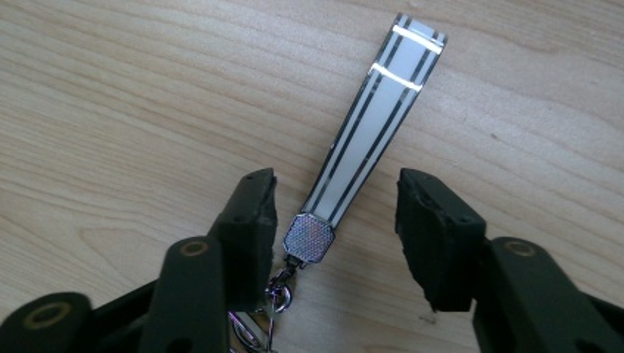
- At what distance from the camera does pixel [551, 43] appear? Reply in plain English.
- Roughly 4.3 inches.
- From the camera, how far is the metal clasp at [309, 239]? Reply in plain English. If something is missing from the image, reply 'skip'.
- Looks like 4.5 inches.
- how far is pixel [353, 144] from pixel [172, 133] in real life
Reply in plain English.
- 2.8 inches
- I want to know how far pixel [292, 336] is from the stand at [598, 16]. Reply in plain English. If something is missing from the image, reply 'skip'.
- skip
